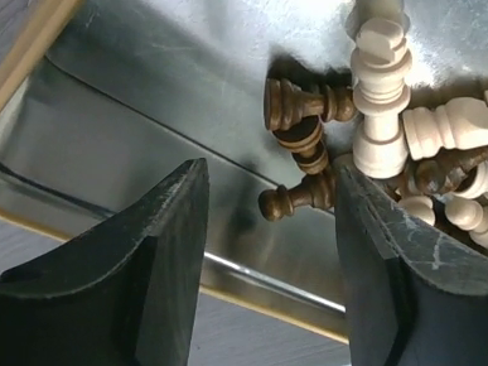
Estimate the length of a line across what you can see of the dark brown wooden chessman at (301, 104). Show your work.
Real span: about 2.7 cm
Endpoints: (264, 104), (352, 104)
Span in pixels = 352 - 264 = 88 px
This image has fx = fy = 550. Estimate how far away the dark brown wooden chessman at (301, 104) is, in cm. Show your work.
Distance = focal length * real span / span in pixels = 550 * 2.7 / 88 = 16.9 cm
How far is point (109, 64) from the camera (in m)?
0.165
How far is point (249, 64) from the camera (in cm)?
16.5
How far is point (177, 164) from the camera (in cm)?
18.3
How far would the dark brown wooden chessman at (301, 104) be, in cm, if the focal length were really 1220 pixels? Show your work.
Distance = focal length * real span / span in pixels = 1220 * 2.7 / 88 = 37.4 cm
